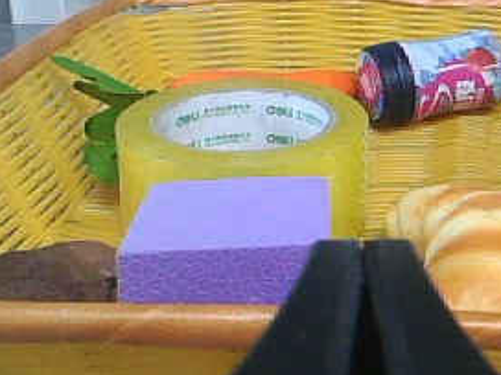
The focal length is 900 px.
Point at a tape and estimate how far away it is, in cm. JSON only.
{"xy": [236, 125], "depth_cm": 43.0}
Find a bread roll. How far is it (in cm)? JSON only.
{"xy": [485, 245], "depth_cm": 30.5}
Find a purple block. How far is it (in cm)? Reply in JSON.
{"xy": [220, 241], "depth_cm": 25.3}
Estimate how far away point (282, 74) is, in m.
0.524
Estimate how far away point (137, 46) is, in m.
0.532
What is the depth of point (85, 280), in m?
0.299
